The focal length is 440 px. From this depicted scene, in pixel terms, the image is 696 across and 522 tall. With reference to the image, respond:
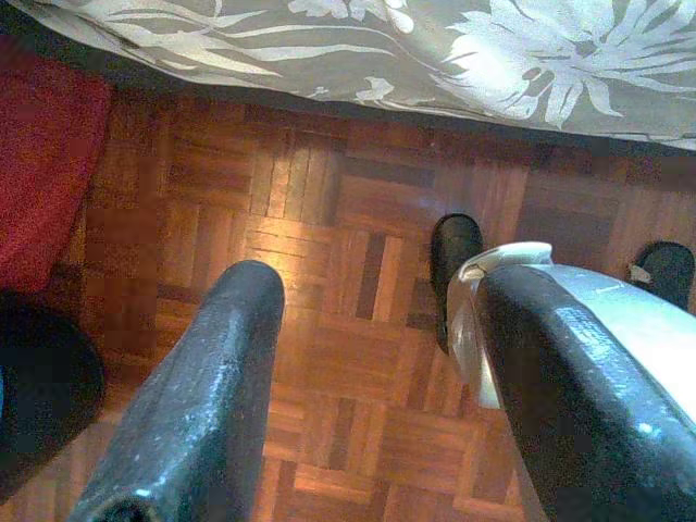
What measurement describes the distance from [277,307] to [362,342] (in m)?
0.596

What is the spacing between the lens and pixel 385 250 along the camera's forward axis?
64.9 cm

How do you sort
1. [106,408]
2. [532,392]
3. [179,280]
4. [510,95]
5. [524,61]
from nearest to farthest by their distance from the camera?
[532,392] → [524,61] → [510,95] → [179,280] → [106,408]

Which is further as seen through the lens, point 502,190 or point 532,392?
point 502,190

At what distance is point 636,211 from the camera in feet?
1.991

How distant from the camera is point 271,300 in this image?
9.0cm

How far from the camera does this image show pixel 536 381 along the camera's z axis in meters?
0.075

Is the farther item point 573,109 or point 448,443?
point 448,443

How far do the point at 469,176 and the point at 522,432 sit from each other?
572 millimetres

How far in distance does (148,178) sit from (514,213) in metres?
0.548

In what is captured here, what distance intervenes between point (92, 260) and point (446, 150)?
0.582 metres

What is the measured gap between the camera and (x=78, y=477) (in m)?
0.802

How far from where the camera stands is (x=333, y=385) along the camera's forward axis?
0.701 meters

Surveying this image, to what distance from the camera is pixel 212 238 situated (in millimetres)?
673

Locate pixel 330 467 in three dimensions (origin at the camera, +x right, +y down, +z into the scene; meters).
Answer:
(-0.039, 0.343, 0.733)

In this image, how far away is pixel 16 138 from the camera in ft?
1.709

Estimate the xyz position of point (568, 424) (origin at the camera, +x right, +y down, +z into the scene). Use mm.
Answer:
(32, 24, 65)

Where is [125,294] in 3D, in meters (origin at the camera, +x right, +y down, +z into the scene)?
(-0.372, 0.052, 0.711)

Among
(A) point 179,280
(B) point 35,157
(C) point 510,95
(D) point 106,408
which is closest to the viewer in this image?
(C) point 510,95

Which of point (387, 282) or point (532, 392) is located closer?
point (532, 392)

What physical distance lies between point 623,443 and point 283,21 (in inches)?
11.66

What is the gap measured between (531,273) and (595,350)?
31 mm

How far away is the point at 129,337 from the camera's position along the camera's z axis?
2.384ft
